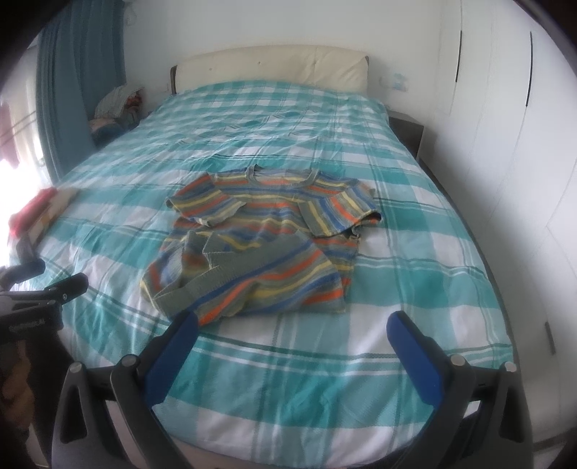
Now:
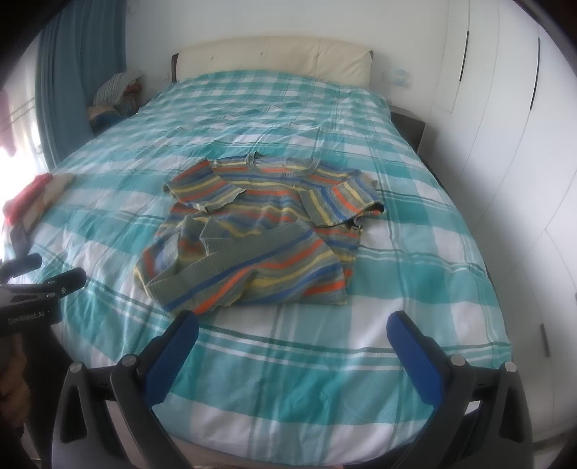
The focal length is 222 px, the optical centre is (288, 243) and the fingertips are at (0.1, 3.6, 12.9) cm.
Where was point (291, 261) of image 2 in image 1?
[291, 272]
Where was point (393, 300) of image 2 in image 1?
[392, 306]
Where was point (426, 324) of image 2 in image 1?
[425, 327]
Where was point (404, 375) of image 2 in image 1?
[403, 379]
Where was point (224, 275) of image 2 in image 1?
[227, 287]
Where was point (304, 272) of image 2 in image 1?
[303, 282]
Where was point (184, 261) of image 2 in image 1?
[188, 274]
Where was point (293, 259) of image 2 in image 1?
[293, 269]
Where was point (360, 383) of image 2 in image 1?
[360, 388]
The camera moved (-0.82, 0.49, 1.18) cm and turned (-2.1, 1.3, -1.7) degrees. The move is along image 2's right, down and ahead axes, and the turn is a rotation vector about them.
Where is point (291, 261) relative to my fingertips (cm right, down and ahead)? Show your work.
In image 1: (291, 272)
Lens distortion: small
Without the rotation = (291, 272) rotated by (2.1, -1.3, 1.7) degrees = (285, 264)
Shift in x = 285 − 291 = -6 px, too small to triangulate
Depth by eye ≈ 30.4 cm
Right of the camera = (x − centre x) × depth / focal length = (291 − 288) × 30.4 / 222 = 0.4 cm
Down from the camera = (y − centre y) × depth / focal length = (261 − 243) × 30.4 / 222 = 2.5 cm
From the fingertips = (right, down, depth) − fingertips = (0.4, 2.5, 30.4) − (0.1, 3.6, 12.9) = (0.3, -1.1, 17.5) cm
Between the fingers? no
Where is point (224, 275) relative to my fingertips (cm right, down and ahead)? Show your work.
In image 1: (227, 287)
Lens distortion: small
Without the rotation = (227, 287) rotated by (2.1, -1.3, 1.7) degrees = (221, 277)
Shift in x = 221 − 224 = -3 px, too small to triangulate
Depth by eye ≈ 26.1 cm
Right of the camera ≈ -7.7 cm
Down from the camera ≈ 3.9 cm
From the fingertips = (right, down, depth) − fingertips = (-7.7, 3.9, 26.1) − (0.1, 3.6, 12.9) = (-7.8, 0.3, 13.2) cm
Between the fingers? no
